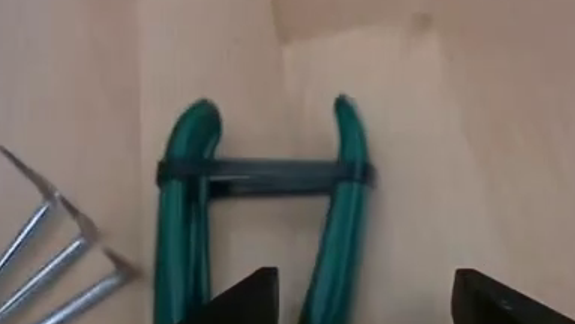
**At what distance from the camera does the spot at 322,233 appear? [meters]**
0.119

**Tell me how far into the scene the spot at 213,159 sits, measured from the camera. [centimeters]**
13.4

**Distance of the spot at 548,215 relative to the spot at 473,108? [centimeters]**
3.5

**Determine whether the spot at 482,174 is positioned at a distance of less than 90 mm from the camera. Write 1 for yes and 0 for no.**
0

